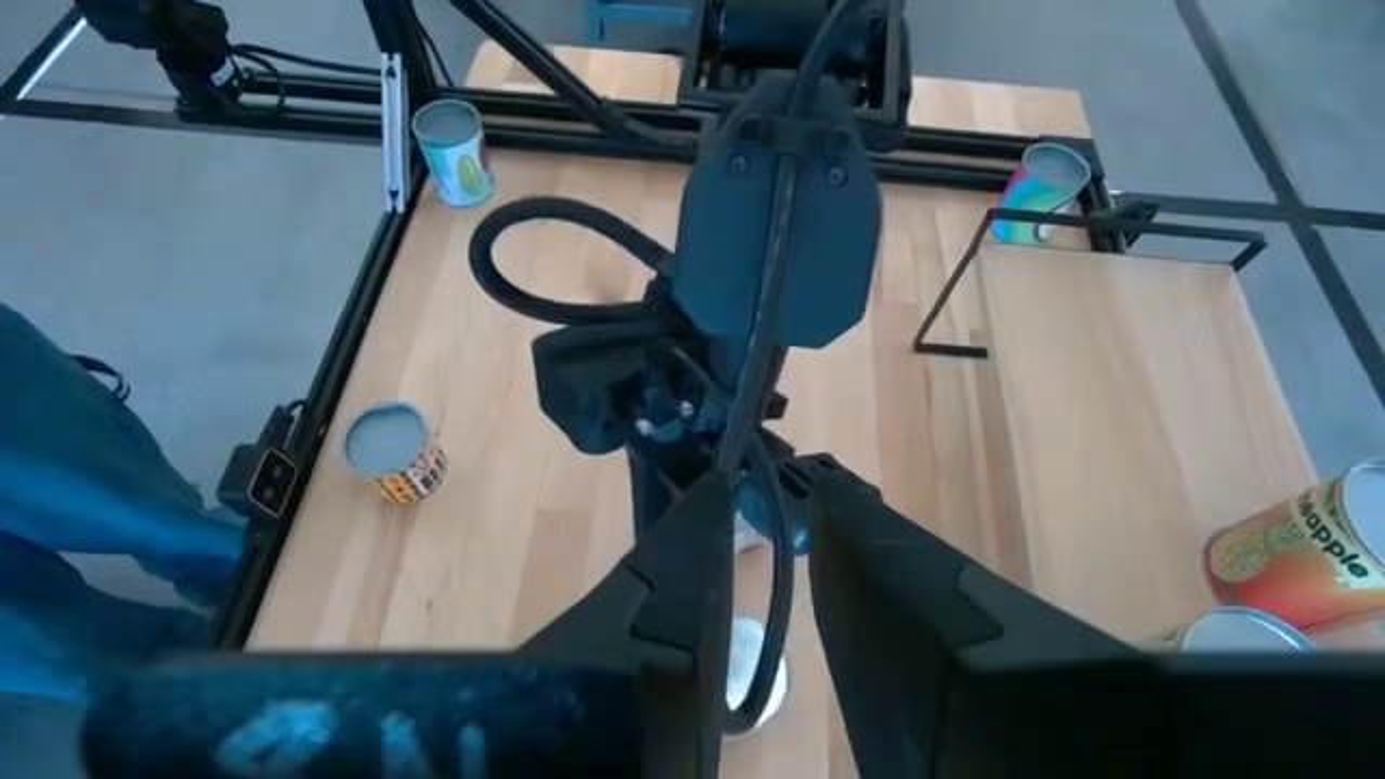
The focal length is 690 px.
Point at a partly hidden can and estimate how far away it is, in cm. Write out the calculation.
Pixel: (1295, 565)
Endpoints: (1287, 501), (1345, 624)
Size in pixels = √((1345 − 1287)² + (624 − 501)²) = 136 px
Physical size ≈ 6.7 cm
Depth = focal length × physical size / size in pixels = 690 × 6.7 / 136 = 34.0 cm
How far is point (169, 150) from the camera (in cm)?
199.9
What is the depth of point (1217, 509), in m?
0.425
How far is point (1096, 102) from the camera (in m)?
2.347
